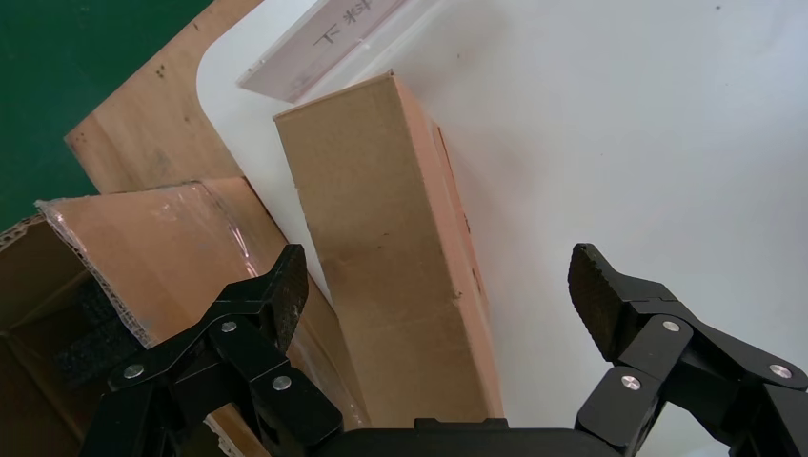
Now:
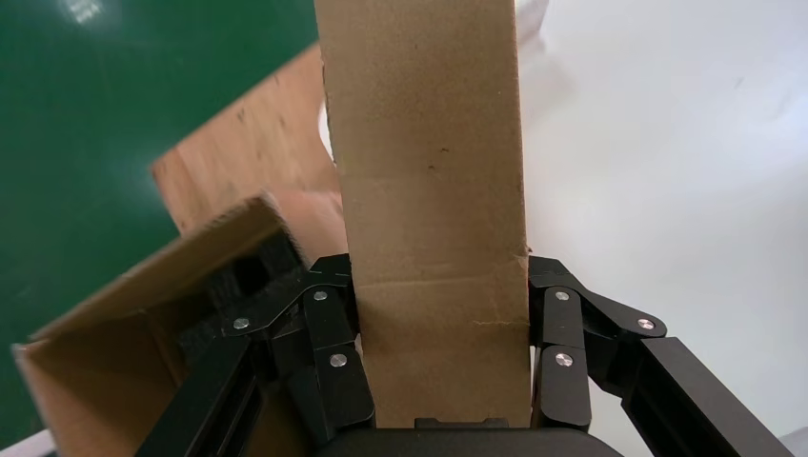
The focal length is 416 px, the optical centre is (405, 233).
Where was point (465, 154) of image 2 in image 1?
moved
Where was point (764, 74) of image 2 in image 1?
out of view
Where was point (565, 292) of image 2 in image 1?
on the gripper
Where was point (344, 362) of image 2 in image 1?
on the gripper
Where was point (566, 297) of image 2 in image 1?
on the gripper
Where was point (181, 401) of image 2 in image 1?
on the gripper
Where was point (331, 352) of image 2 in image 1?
on the gripper
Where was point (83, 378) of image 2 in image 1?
out of view
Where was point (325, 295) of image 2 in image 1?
on the gripper
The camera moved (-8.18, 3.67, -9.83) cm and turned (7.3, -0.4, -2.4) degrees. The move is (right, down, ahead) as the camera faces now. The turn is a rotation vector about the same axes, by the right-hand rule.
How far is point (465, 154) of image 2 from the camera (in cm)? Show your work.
Same point in image 1: it moved, so can't triangulate
Depth ≈ 11.7 cm
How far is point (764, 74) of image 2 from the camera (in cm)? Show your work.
Same point in image 1: out of view, so can't triangulate
Depth ≈ 41.9 cm
